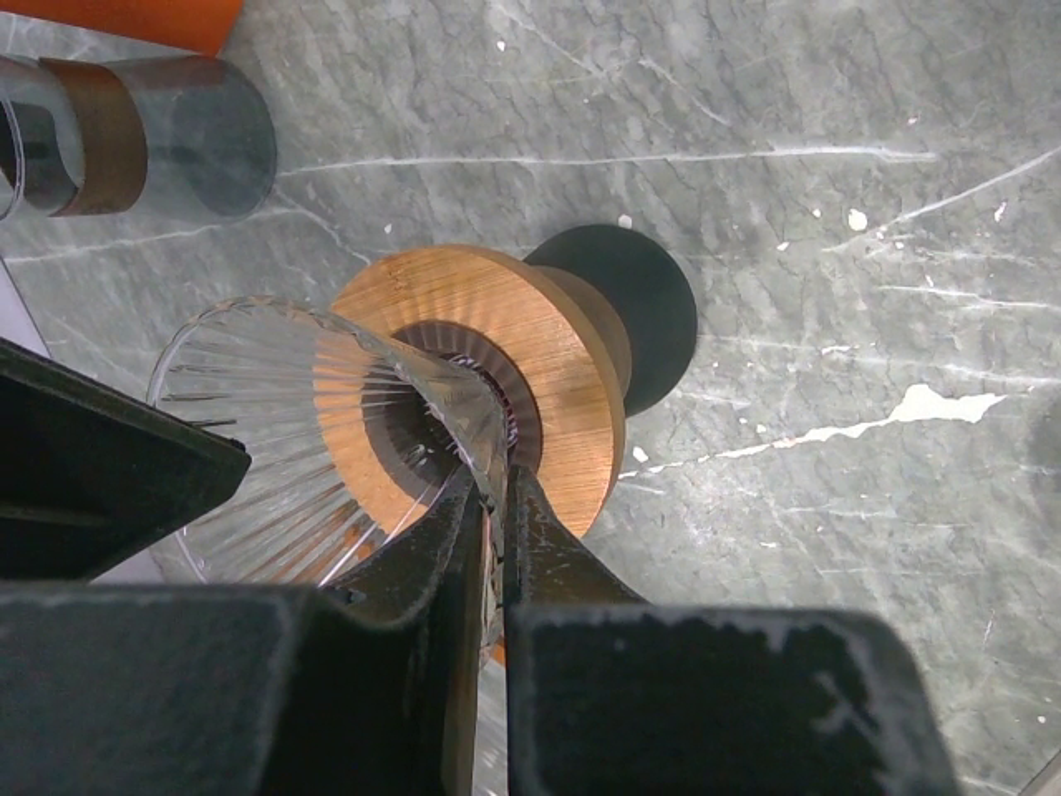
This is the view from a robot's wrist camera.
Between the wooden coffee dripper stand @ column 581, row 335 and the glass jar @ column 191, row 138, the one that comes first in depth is the wooden coffee dripper stand.
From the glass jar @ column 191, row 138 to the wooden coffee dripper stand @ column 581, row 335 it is 267 mm.
